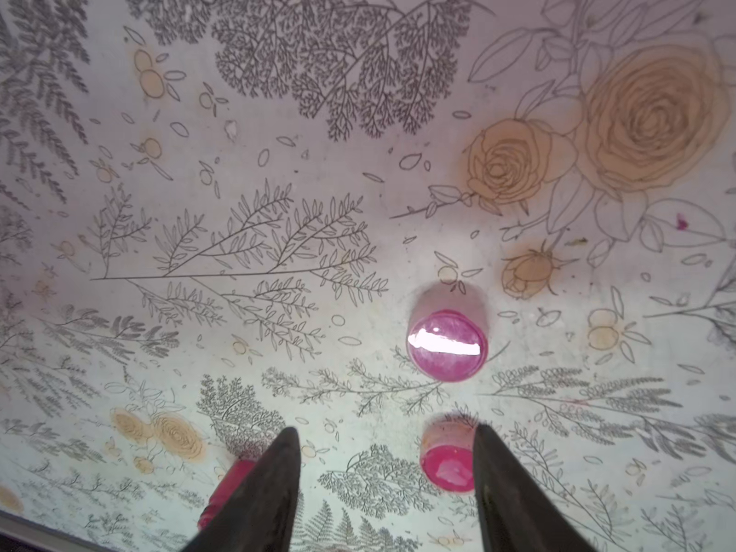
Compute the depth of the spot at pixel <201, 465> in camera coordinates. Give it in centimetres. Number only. 21.6
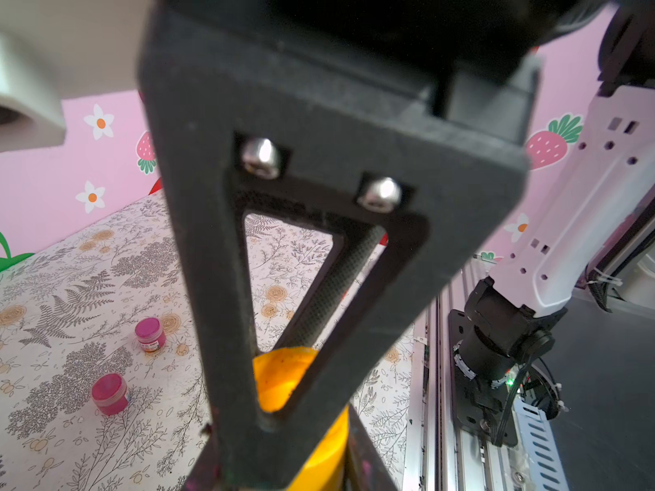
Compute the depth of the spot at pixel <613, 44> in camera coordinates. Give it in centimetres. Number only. 24.0
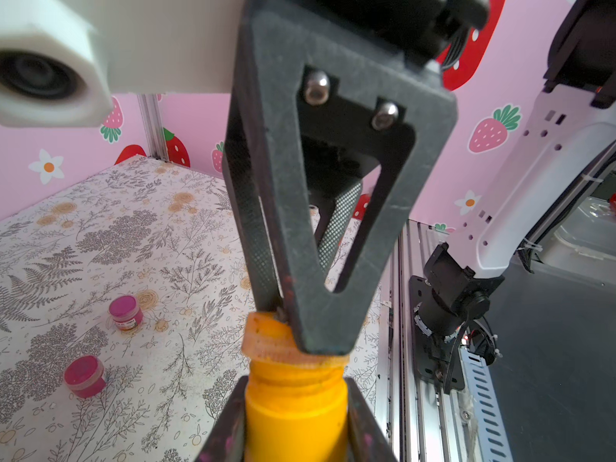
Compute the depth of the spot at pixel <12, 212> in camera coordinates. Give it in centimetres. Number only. 48.5
